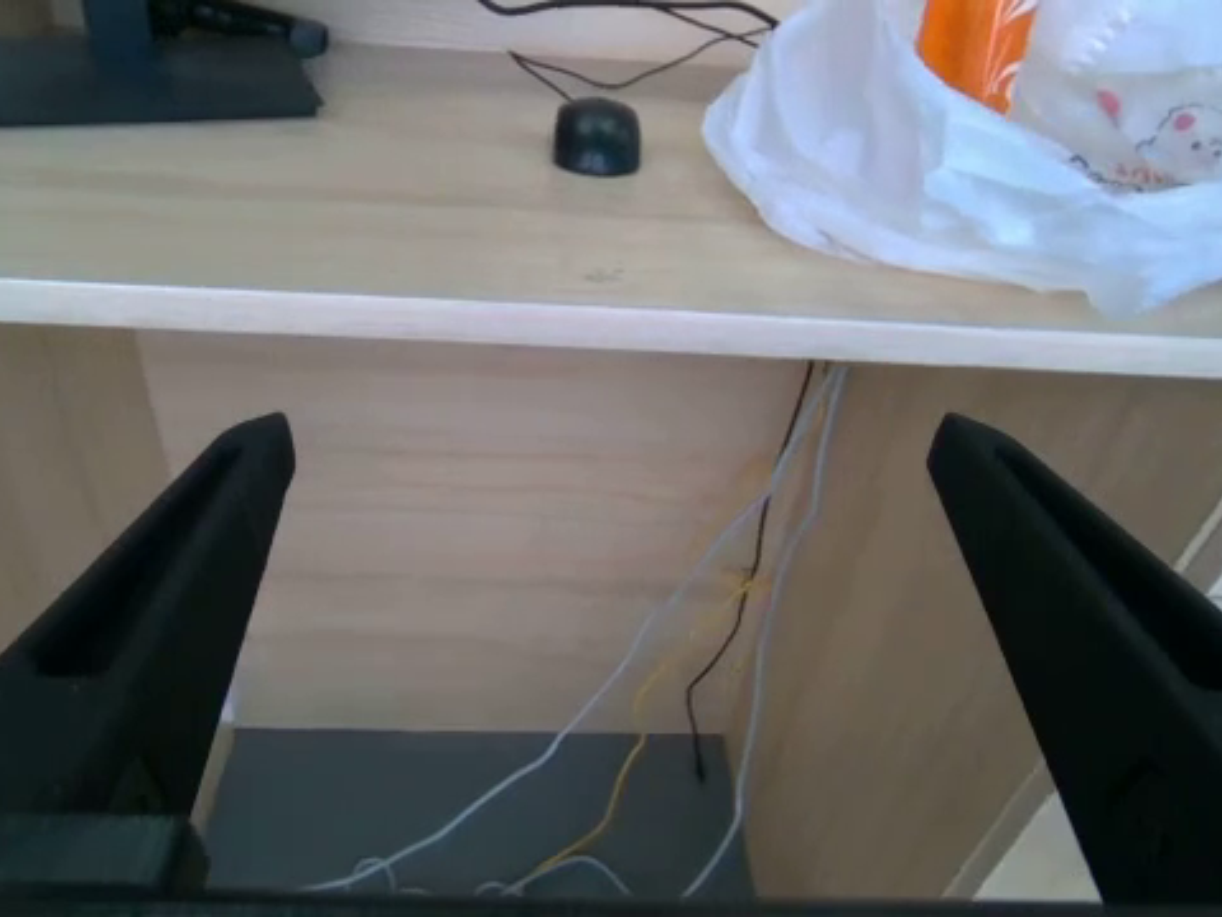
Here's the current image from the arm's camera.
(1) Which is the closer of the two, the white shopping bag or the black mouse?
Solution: the white shopping bag
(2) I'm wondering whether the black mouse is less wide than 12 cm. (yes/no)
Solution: yes
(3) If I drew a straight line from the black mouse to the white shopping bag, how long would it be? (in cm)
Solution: approx. 23.5 cm
